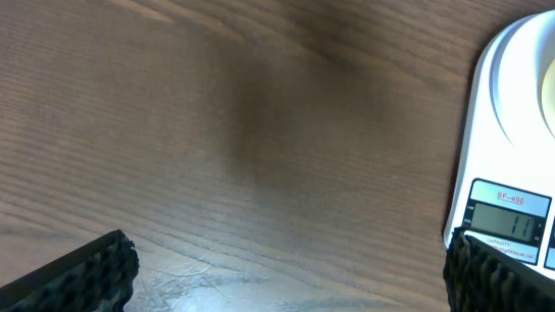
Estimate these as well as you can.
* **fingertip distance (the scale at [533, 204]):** 0.252 meters
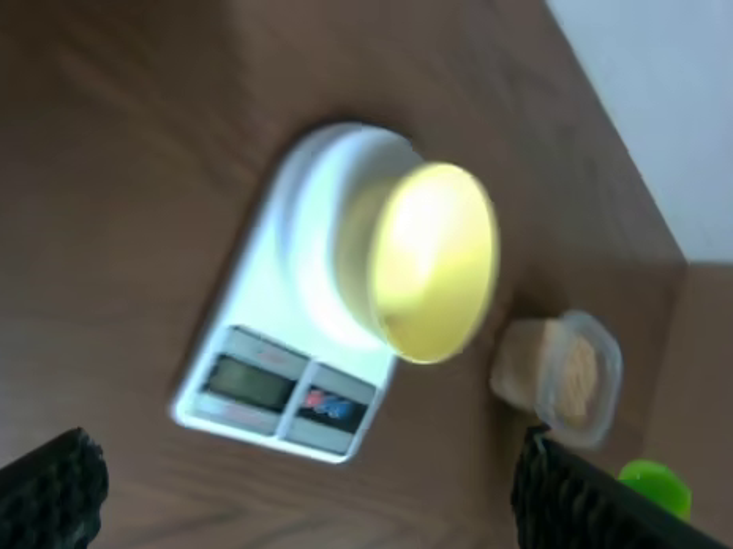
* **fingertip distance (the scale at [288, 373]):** 0.227 meters
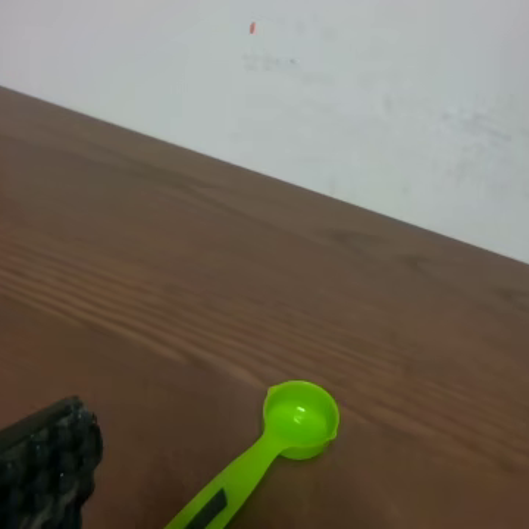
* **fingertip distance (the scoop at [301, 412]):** 0.218 meters
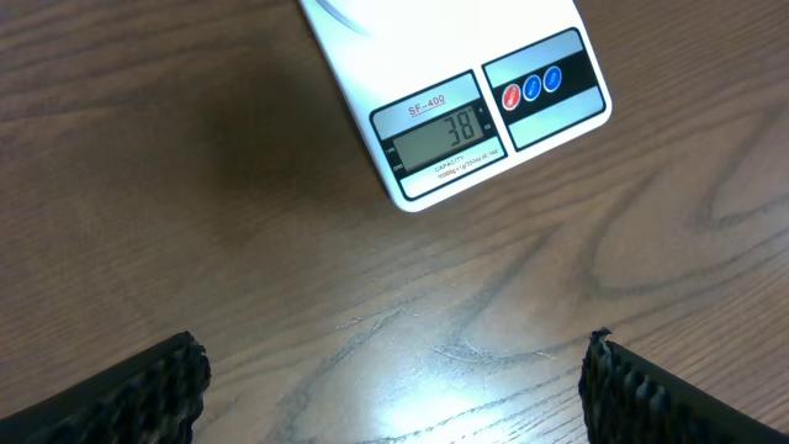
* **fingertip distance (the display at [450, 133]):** 0.164 meters
